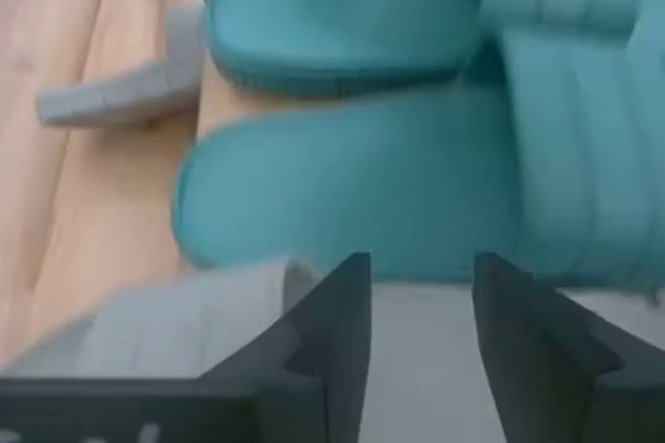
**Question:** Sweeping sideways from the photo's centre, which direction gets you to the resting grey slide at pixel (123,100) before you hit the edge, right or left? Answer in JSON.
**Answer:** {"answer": "left"}

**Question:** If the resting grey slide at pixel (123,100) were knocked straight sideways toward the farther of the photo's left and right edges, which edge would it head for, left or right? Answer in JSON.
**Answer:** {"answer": "right"}

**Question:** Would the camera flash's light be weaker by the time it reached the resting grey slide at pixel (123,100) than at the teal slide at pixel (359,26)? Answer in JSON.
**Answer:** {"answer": "yes"}

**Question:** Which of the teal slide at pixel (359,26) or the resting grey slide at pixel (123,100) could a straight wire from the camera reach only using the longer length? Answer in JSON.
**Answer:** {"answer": "the resting grey slide"}

